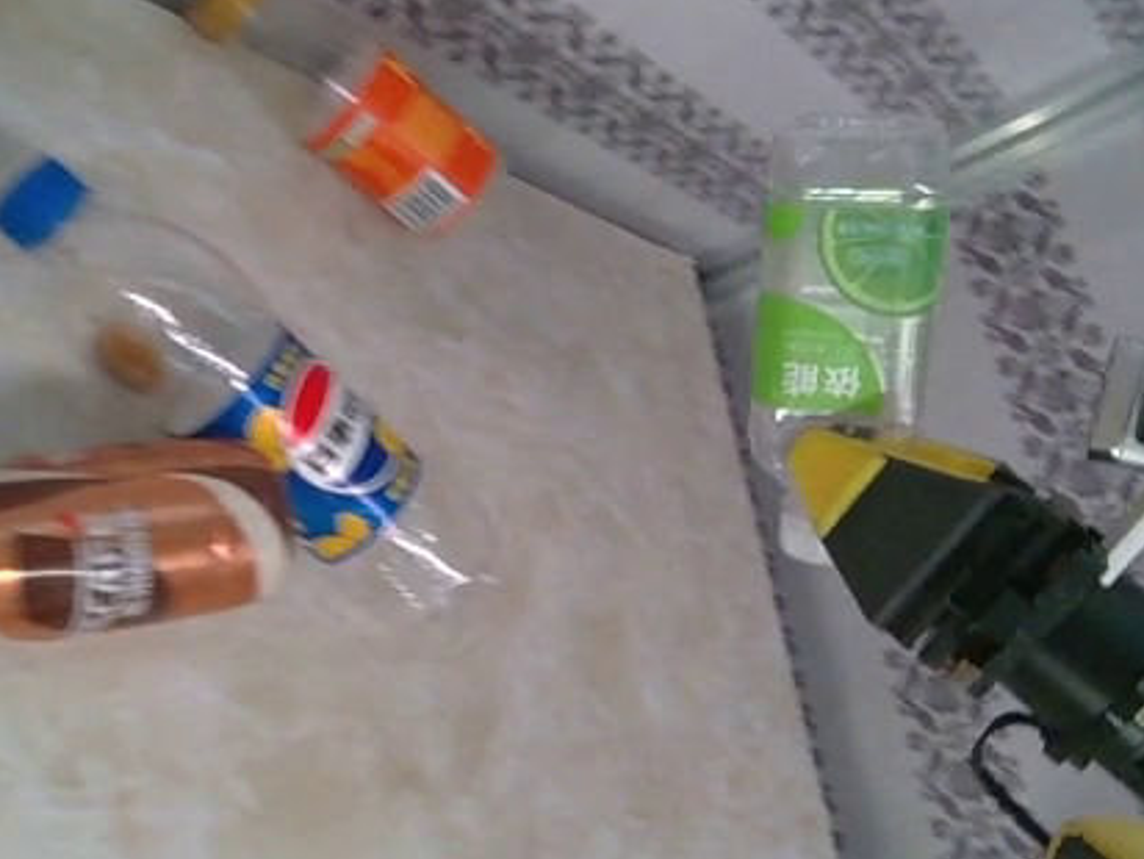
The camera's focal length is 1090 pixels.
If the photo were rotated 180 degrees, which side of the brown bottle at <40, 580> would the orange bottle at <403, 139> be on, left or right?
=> left
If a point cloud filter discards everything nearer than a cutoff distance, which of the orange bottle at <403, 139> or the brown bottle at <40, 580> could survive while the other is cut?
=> the orange bottle
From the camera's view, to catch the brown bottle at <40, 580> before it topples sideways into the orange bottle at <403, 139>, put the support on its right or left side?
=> right
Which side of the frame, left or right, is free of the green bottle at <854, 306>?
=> left
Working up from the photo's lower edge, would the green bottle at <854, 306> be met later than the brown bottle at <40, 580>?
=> yes
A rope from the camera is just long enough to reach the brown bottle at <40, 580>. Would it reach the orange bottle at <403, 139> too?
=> no
